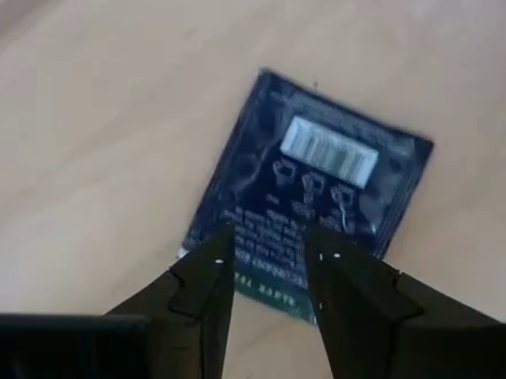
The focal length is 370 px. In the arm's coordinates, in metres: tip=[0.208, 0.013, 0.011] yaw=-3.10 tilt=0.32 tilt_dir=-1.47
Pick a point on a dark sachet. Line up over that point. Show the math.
Dark sachet: at (312, 184)
Going straight down, the gripper lands at: (255, 232)
Gap right in the image ~ 0.019 m
Gap up in the image ~ 0.016 m
Image right, in the arm's axes = (cos(yaw), sin(yaw)) = (cos(-3.10), sin(-3.10)) = (-0.999, -0.042)
Image up, in the arm's axes = (-sin(yaw), cos(yaw)) = (0.042, -0.999)
Move = gap right * image right + gap up * image up = 0.019 * (-0.999, -0.042) + 0.016 * (0.042, -0.999) = (-0.018, -0.017) m
Target = tip + move = (0.208, 0.013) + (-0.018, -0.017) = (0.190, -0.004) m
Distance to move = sqrt((-0.018)**2 + (-0.017)**2) = 0.025 m
Lined up before the move (within 0.02 m)? 0.025 >= 0.02, so no
